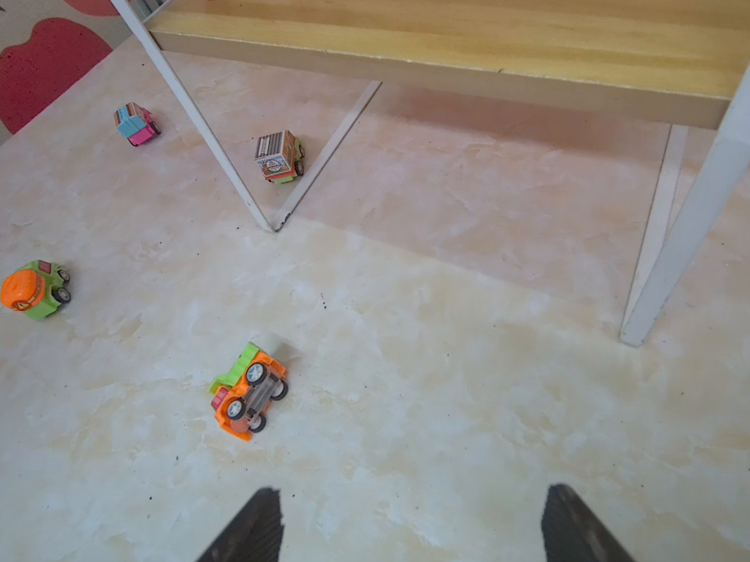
fingertips → the green mixer truck at (33, 291) (millimeters) = 384
the green box truck at (279, 155) lateral offset relative to the gripper (millimeters; use signs: + is right) = -107
EE-frame vertical error the green box truck at (279, 155) (millimeters; count up as positive) = +8
the green box truck at (279, 155) ahead of fingertips along the tool axis (millimeters) = 296
